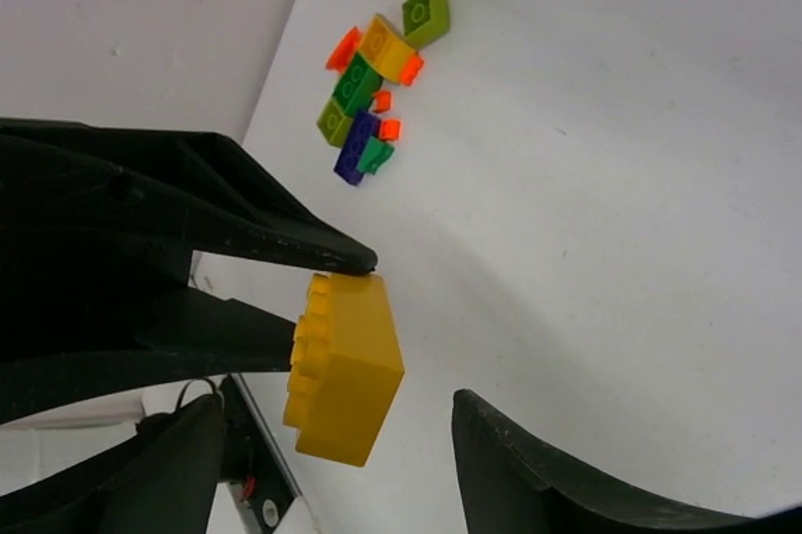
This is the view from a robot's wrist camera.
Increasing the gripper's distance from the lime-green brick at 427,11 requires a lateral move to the left.
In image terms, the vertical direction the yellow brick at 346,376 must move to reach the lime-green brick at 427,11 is up.
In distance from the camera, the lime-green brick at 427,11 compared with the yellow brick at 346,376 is farther.
